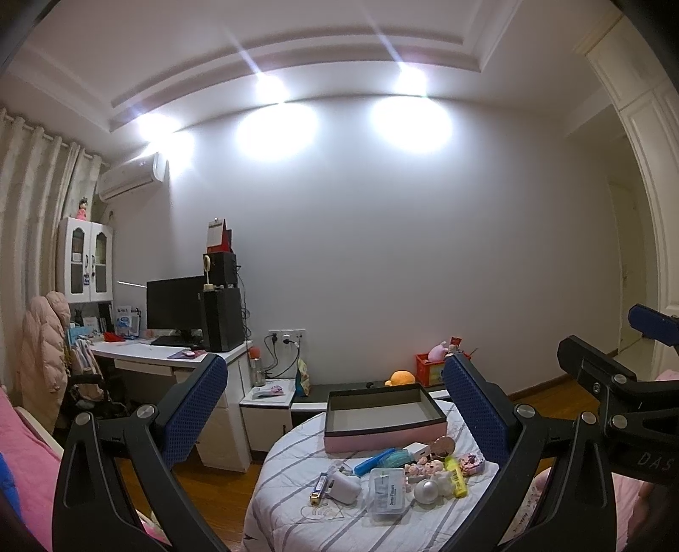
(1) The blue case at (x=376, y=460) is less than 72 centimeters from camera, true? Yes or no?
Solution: yes
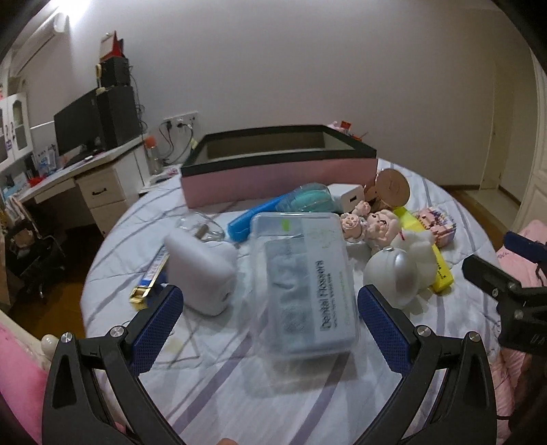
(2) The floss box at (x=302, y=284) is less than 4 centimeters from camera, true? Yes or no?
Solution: no
